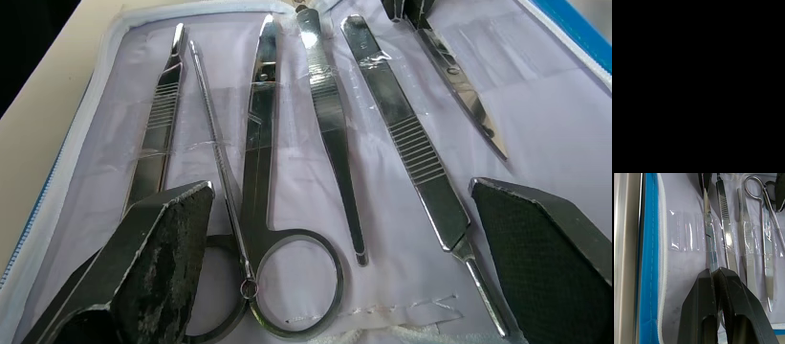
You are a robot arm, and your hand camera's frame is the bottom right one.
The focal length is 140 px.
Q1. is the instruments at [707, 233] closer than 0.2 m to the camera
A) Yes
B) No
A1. A

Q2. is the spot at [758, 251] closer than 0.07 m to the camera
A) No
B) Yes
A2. A

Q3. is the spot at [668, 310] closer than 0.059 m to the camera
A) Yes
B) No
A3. B

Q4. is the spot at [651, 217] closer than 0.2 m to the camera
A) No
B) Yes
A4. B

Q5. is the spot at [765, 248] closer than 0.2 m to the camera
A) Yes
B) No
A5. A

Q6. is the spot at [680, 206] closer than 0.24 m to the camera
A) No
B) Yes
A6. B

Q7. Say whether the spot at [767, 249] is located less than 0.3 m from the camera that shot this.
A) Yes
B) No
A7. A

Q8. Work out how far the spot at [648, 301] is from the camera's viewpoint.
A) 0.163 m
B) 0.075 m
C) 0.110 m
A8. B

